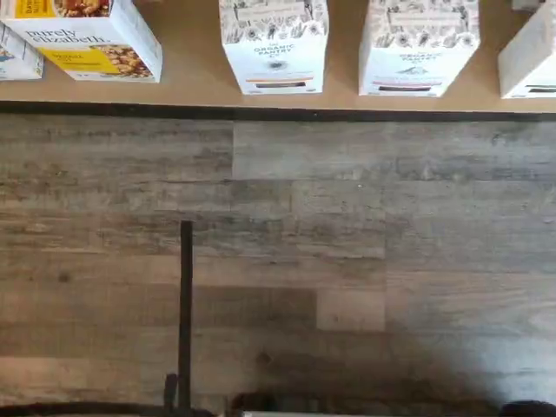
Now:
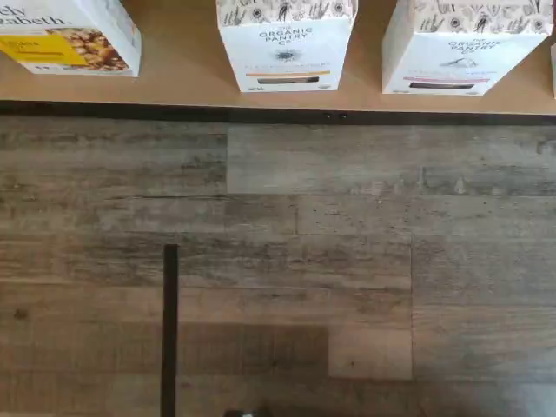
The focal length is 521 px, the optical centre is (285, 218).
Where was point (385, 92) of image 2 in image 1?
[361, 94]
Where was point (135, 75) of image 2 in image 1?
[157, 81]
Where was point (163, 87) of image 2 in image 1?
[180, 91]
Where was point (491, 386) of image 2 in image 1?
[451, 337]
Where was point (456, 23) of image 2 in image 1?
[403, 40]
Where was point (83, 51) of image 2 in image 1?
[117, 62]
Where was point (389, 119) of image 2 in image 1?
[367, 116]
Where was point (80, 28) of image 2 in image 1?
[116, 44]
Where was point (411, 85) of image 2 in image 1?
[380, 88]
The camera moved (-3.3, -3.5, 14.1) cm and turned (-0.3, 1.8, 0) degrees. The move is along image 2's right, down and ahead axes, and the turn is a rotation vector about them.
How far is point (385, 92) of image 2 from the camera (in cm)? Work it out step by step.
In image 1: (361, 94)
Lens distortion: small
With the camera's turn undone = (361, 94) rotated by (0.3, -1.8, 0) degrees = (344, 92)
Parallax in x = 344 - 385 = -41 px
Pixels from centre = 344 - 285 = 59 px
Depth = (focal length × move right - pixels from centre × move ahead) / parallax = (521 × (-3.3) - 59 × 14.1) / (-41) = (-1719.3 - 831.9) / (-41) = -2551.2 / (-41) = 62.2 cm
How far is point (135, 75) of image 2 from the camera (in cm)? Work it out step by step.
In image 1: (157, 81)
Lens distortion: small
With the camera's turn undone = (157, 81) rotated by (0.3, -1.8, 0) degrees = (139, 77)
Parallax in x = 139 - 135 = 4 px, too small to triangulate
Depth ≈ 64.1 cm
